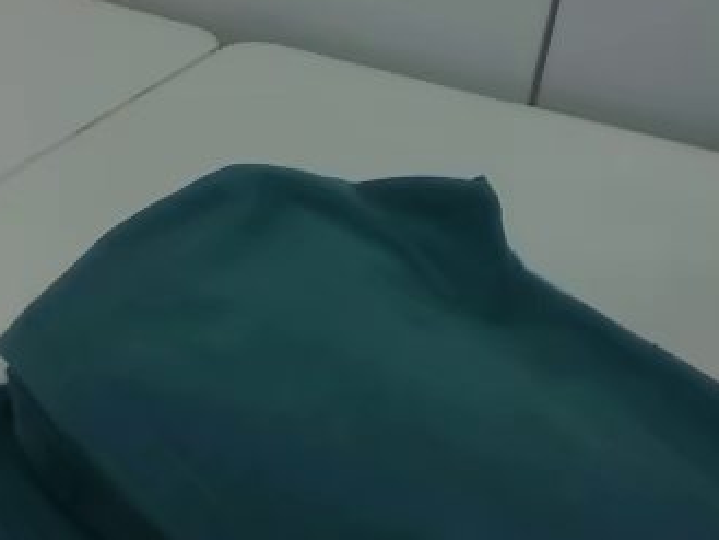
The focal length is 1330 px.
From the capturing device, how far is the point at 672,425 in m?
0.477

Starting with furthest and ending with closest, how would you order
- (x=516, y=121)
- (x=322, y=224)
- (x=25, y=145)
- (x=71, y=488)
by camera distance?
(x=516, y=121) → (x=25, y=145) → (x=322, y=224) → (x=71, y=488)

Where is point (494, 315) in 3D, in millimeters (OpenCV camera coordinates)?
(50, 17, 506)

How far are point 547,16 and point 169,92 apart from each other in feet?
0.728

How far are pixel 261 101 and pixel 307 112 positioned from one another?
2.7cm

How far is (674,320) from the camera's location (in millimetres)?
571

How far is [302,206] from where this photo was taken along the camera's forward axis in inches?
17.76

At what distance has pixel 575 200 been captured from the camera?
666mm

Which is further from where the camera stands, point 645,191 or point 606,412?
point 645,191

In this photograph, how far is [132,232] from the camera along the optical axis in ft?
1.398

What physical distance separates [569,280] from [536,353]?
0.320 feet

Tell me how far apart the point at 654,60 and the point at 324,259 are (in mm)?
393

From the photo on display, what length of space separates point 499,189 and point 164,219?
26.9 centimetres

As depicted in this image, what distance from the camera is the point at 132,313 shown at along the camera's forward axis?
393 millimetres

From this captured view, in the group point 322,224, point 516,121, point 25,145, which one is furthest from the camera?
point 516,121

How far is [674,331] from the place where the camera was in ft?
1.847

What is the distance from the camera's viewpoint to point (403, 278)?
45.8cm

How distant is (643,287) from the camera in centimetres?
59.3

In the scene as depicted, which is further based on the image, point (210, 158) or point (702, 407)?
point (210, 158)

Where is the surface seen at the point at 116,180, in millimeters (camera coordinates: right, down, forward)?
(-114, -42, 618)

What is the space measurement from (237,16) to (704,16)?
280mm

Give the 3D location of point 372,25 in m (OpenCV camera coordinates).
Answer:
(0.008, -0.149, 0.815)
